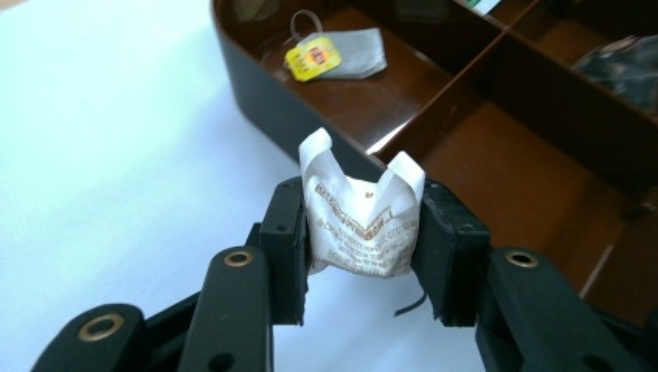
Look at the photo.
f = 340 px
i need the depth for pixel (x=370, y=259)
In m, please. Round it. 0.09 meters
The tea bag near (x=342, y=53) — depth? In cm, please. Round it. 23 centimeters
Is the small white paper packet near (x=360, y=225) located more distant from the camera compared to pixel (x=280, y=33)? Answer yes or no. no
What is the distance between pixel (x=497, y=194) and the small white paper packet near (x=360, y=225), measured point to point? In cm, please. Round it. 14 centimeters
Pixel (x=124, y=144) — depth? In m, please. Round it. 0.20 meters
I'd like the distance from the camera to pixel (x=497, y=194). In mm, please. 198 millimeters
